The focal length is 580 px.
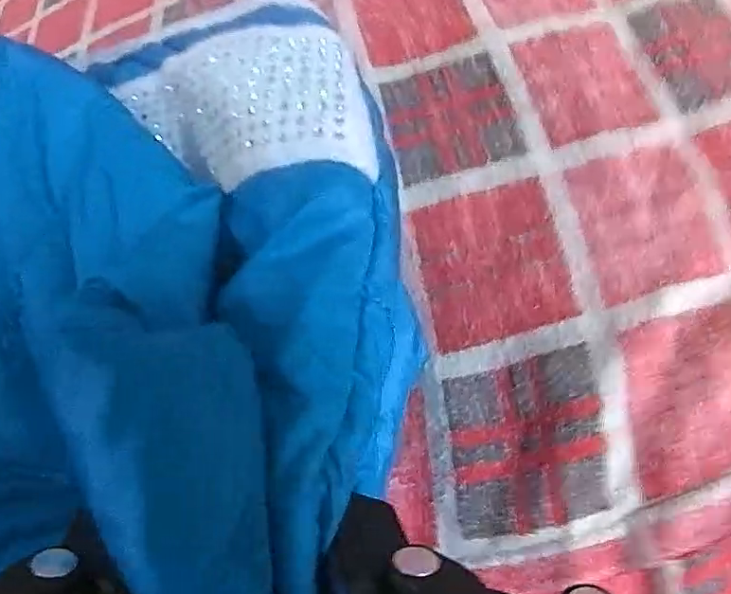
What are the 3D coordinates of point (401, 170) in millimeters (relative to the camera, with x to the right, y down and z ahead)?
(12, -39, 178)

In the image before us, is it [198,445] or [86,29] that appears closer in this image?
[198,445]

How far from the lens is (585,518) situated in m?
0.130

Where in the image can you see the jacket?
[66, 322]

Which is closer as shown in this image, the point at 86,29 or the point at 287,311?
the point at 287,311

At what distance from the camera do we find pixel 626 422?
13.5cm

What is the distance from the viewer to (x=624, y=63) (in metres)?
0.167

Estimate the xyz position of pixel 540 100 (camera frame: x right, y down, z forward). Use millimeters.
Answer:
(58, -61, 172)

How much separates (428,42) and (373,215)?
0.111m

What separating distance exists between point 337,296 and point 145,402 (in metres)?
0.039

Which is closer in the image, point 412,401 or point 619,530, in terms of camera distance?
point 619,530

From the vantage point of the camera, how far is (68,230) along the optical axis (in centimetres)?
11.4

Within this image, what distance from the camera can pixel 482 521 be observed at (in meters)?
0.138

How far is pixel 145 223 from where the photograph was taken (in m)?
0.114

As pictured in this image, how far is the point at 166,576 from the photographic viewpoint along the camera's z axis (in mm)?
75

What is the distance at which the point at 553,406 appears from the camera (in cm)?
14.2

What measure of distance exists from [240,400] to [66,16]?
0.975 ft
